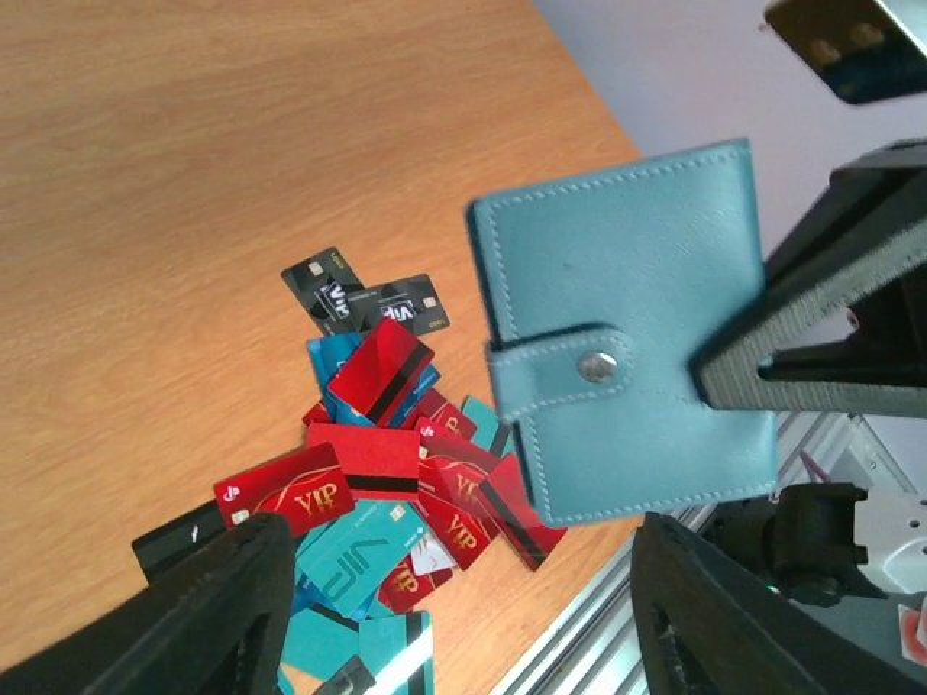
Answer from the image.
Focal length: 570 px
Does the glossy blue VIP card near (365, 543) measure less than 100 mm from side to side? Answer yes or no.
Yes.
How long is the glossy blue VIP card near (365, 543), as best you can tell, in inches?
Maybe 3.3 in.
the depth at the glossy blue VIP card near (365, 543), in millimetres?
Roughly 408 mm from the viewpoint.
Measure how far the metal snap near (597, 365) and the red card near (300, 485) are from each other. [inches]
12.0 in
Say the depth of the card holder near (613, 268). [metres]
Roughly 0.153 m.
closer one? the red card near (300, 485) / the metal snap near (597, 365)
The metal snap is in front.
